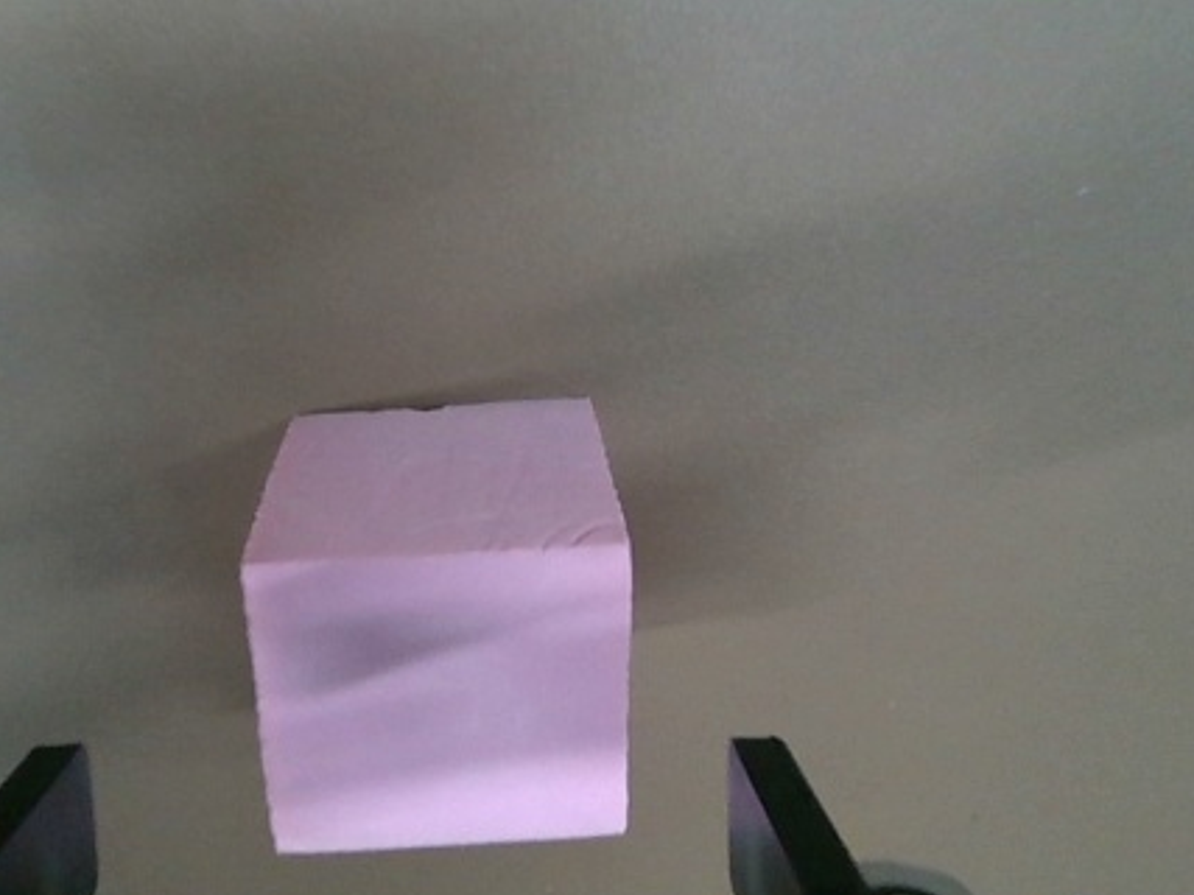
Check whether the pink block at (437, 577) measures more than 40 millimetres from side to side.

Yep

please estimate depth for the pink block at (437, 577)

0.166 metres

